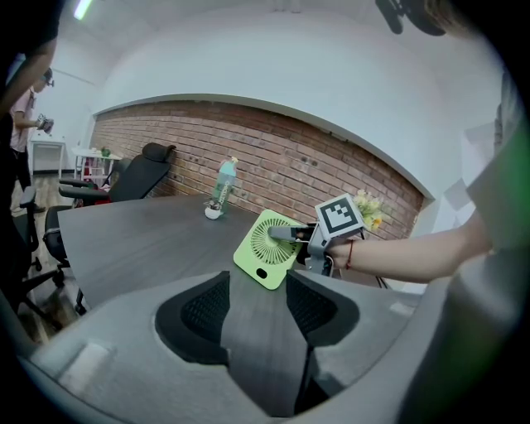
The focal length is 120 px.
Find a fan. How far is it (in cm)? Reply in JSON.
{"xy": [267, 246], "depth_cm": 29.6}
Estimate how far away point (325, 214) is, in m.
0.203
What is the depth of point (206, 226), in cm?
43.1
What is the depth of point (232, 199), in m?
0.851
